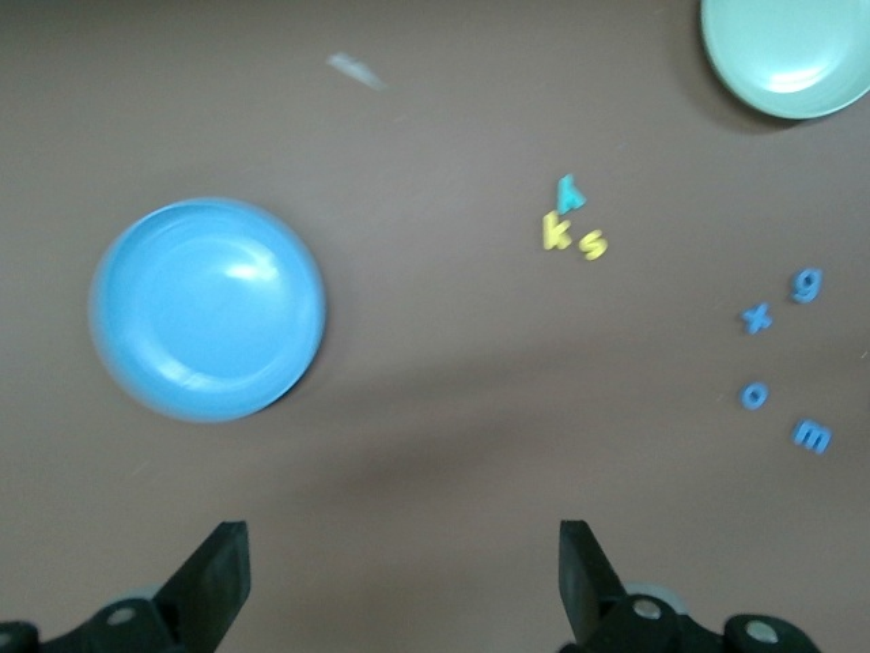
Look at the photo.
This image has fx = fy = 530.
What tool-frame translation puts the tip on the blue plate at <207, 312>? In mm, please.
left: 206 mm; up: 52 mm; forward: 329 mm

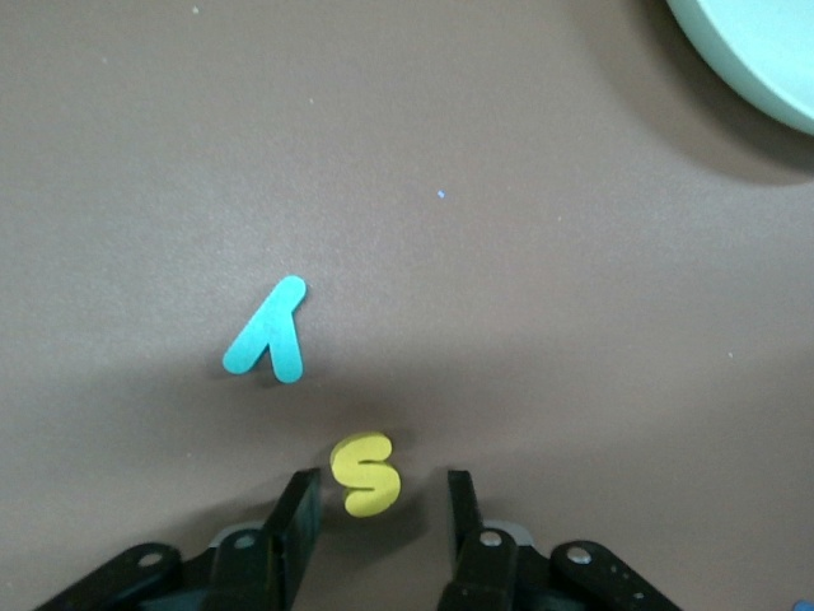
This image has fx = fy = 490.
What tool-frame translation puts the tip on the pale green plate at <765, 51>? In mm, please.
right: 150 mm; up: 161 mm; forward: 43 mm

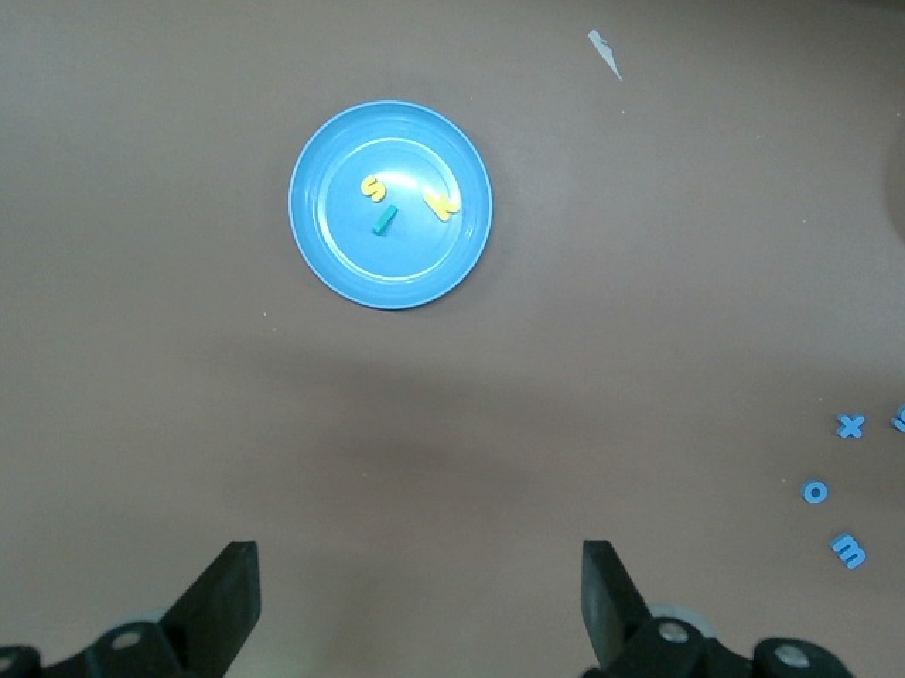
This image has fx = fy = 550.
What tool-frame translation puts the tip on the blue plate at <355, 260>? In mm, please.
left: 93 mm; up: 113 mm; forward: 402 mm

